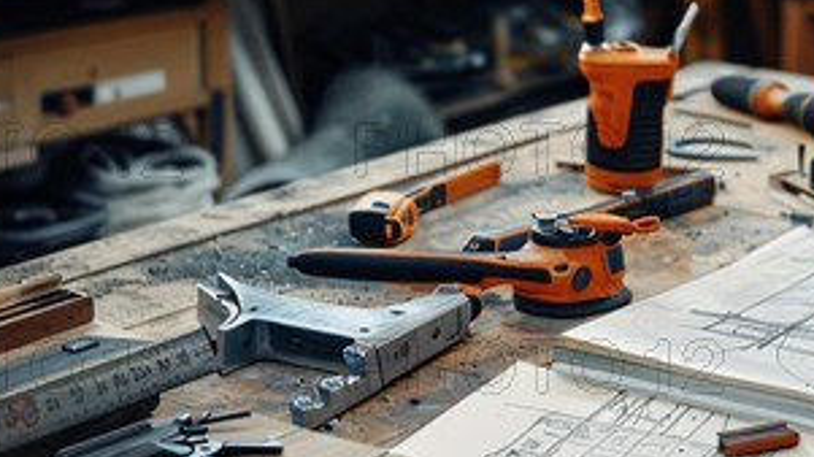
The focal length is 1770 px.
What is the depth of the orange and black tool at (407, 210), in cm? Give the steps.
Edge pixels: (347, 226), (500, 181)
Physical size across the line of sight ≈ 16.3 cm
Size in the image = √((500 - 347)² + (226 - 181)²) = 159 px
Distance from the camera = focal length × physical size / size in the image = 1770 × 16.3 / 159 = 181.5 cm
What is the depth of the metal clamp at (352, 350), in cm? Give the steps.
Edge pixels: (197, 312), (469, 333)
Physical size across the line of sight ≈ 23.5 cm
Size in the image = √((469 - 197)² + (333 - 312)²) = 273 px
Distance from the camera = focal length × physical size / size in the image = 1770 × 23.5 / 273 = 152.4 cm
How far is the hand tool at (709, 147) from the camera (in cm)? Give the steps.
Edge pixels: (668, 148), (760, 151)
Physical size across the line of sight ≈ 11.2 cm
Size in the image = √((760 - 668)² + (151 - 148)²) = 92 px
Distance from the camera = focal length × physical size / size in the image = 1770 × 11.2 / 92 = 215.5 cm
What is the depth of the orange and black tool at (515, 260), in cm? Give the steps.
Edge pixels: (288, 265), (624, 265)
Physical size across the line of sight ≈ 31.0 cm
Size in the image = 624 - 288 = 336 px
Distance from the camera = focal length × physical size / size in the image = 1770 × 31.0 / 336 = 163.3 cm
